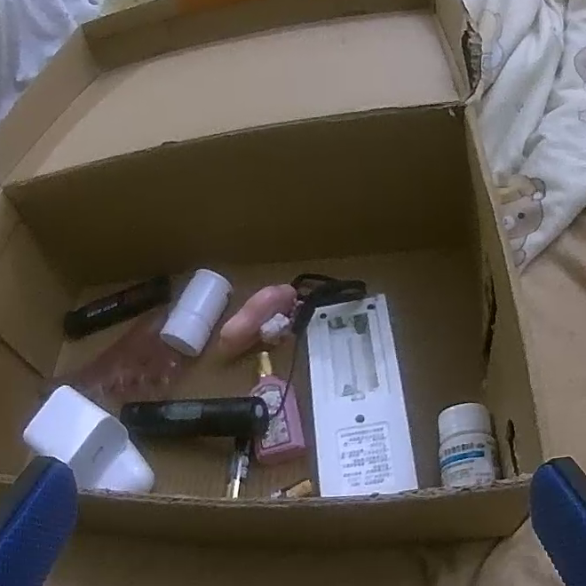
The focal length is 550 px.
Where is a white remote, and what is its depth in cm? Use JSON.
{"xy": [361, 403], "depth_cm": 25.3}
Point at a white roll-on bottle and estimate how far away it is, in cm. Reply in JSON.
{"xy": [197, 310], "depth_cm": 30.6}
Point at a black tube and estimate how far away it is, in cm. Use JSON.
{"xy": [193, 416], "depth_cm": 26.7}
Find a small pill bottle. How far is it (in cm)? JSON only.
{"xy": [468, 443], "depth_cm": 22.7}
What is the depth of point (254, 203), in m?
0.301
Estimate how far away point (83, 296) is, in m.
0.367
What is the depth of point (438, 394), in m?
0.267
